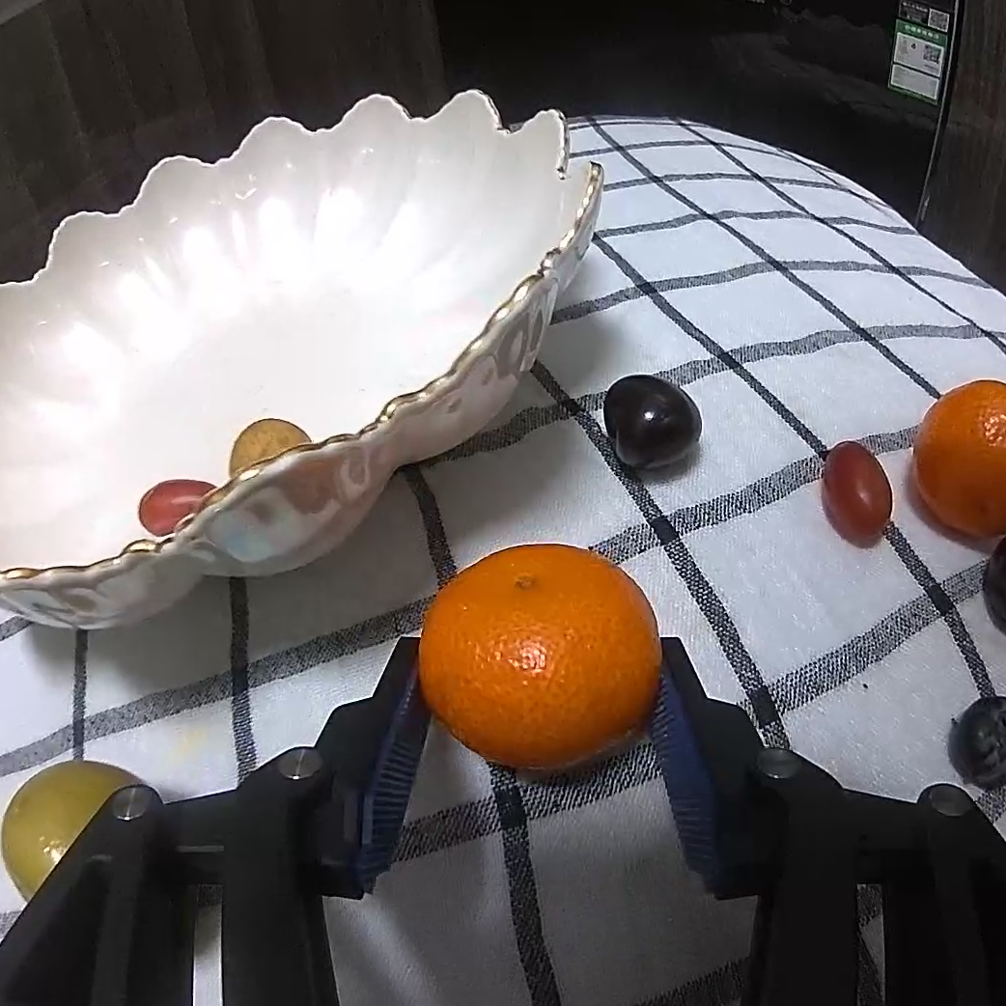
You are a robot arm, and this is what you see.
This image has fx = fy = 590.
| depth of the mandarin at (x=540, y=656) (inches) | 4 |
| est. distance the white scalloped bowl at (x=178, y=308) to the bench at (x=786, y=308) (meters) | 0.28 |
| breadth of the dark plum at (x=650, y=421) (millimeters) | 26 |
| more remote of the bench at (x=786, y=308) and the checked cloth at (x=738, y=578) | bench |
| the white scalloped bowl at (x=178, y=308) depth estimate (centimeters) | 25 |
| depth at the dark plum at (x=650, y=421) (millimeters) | 156 |
